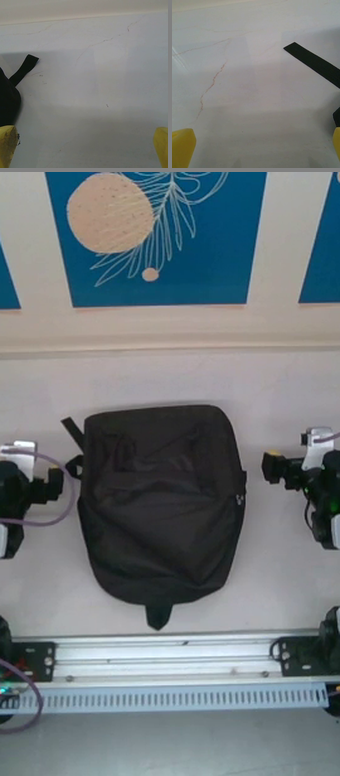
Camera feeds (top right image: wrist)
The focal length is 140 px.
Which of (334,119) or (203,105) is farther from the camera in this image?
(203,105)

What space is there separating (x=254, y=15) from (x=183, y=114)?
0.254 metres

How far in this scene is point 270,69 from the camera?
0.204 metres

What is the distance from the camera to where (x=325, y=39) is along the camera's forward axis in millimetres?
229

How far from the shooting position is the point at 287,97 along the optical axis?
0.172m

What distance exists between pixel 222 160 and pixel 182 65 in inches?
6.88

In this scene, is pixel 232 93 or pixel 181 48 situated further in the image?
pixel 181 48

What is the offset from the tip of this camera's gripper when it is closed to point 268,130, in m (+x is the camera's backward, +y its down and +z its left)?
(-0.058, 0.017, -0.009)

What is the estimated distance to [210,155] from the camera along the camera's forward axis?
144 millimetres

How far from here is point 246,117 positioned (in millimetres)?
165

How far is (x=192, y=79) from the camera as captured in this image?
215 mm

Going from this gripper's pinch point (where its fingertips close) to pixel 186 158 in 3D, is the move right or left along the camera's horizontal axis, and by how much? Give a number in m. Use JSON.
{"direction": "left", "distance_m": 0.049}

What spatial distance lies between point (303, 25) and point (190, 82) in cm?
22.7

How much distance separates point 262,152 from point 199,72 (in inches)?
6.15

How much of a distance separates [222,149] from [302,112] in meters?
0.096

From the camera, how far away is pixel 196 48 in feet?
0.868

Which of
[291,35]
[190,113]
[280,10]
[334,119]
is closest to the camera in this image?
[334,119]

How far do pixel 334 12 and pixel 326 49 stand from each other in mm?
122

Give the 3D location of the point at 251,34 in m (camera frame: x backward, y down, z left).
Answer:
(-0.269, -0.098, 0.009)

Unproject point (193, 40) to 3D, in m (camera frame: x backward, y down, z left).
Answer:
(-0.283, -0.088, 0.126)

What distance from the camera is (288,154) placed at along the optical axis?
134mm

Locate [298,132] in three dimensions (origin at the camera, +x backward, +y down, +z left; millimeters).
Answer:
(-144, 52, -46)

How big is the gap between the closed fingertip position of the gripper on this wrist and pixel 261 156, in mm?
57

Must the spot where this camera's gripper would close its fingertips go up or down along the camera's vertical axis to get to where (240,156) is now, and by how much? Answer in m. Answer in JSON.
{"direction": "down", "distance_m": 0.039}

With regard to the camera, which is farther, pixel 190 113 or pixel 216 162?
pixel 190 113

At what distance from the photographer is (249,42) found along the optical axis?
254mm

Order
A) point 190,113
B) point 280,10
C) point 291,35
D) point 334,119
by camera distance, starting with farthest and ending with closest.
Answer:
point 280,10 > point 291,35 > point 190,113 > point 334,119
